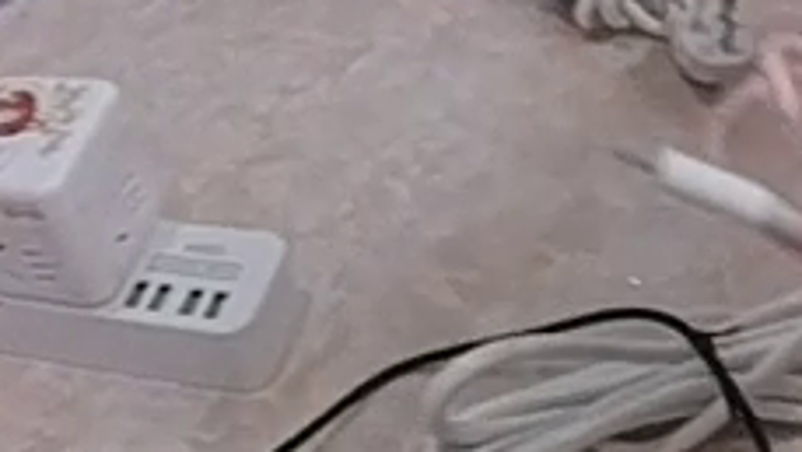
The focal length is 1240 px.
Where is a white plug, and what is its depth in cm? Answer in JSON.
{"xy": [43, 190], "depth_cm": 37.5}
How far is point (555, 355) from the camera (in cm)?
38.0
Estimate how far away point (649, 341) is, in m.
0.38
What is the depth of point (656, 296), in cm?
43.2
